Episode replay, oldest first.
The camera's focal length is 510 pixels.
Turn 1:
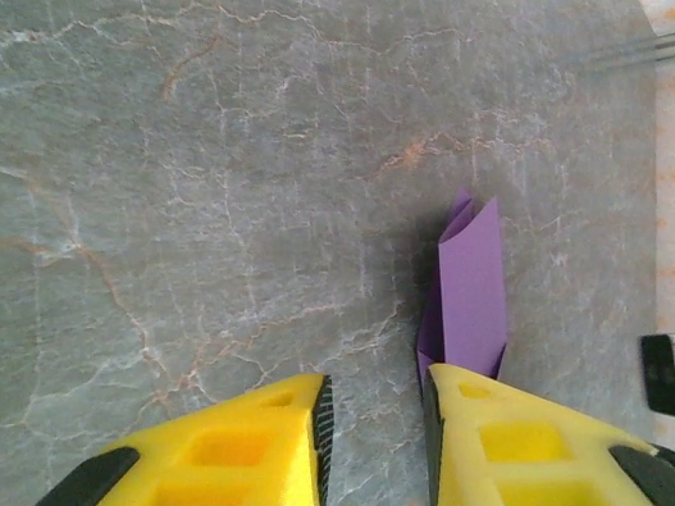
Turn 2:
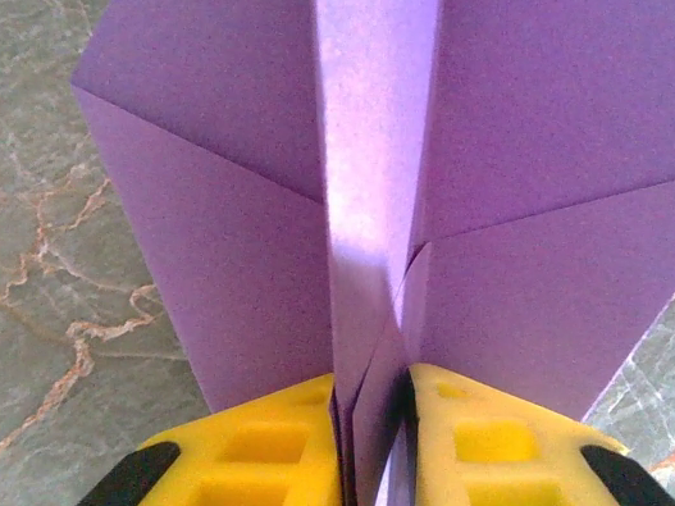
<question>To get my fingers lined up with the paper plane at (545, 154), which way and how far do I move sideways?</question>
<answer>Just about 29 millimeters right.</answer>
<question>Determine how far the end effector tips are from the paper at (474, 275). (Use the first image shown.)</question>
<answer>The gap is 175 millimeters.</answer>
